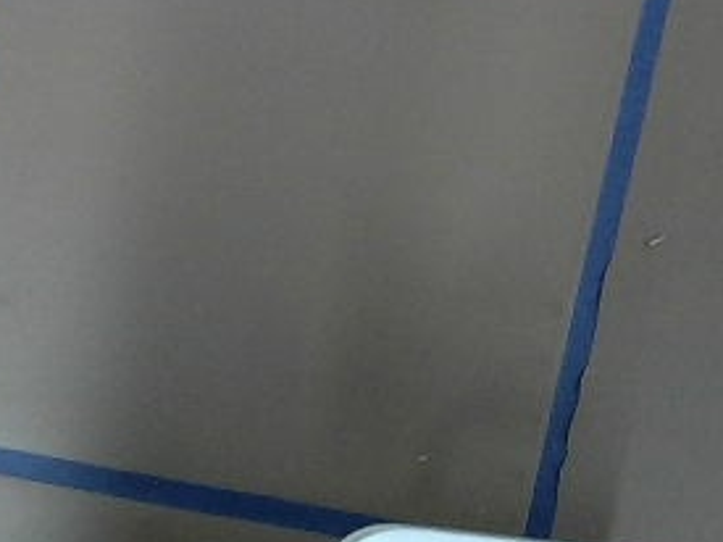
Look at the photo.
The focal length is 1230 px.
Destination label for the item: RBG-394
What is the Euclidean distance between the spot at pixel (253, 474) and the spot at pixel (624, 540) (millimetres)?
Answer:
140
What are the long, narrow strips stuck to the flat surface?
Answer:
Strips of tape
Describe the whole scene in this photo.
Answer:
A plain grey-brown surface is marked with two strips of blue tape, one running along the lower left and the other up the right side. A pale object with a rounded corner is partly visible at the bottom edge. A couple of tiny light specks lie on the surface.
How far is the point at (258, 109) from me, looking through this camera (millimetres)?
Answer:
445
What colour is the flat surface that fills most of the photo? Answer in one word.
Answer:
Grey
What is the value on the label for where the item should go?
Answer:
The destination label reads RBG-394.
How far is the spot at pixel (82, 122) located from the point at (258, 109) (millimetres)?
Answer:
63
